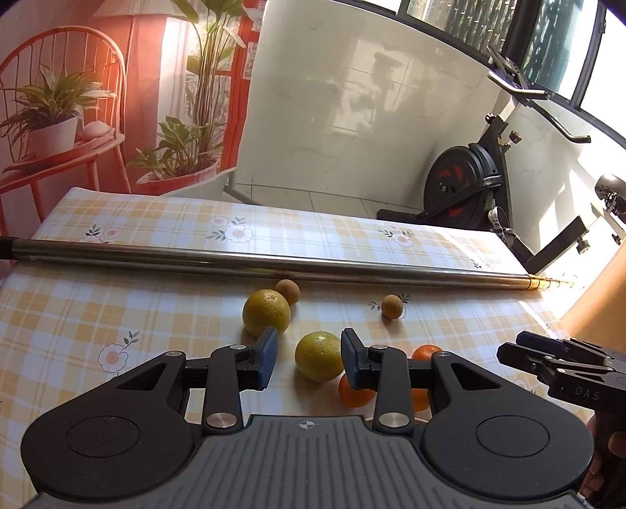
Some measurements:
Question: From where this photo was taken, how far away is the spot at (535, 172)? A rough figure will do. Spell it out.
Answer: ninety-nine centimetres

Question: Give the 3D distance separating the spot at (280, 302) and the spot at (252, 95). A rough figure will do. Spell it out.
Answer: one hundred fifteen centimetres

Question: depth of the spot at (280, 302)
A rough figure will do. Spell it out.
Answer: twenty-seven centimetres

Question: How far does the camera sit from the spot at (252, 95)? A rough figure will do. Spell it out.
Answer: one hundred ten centimetres

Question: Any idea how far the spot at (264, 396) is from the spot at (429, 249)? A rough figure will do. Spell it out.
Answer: thirty-seven centimetres

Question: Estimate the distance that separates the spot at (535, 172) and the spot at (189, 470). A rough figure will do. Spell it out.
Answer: one hundred fifty centimetres

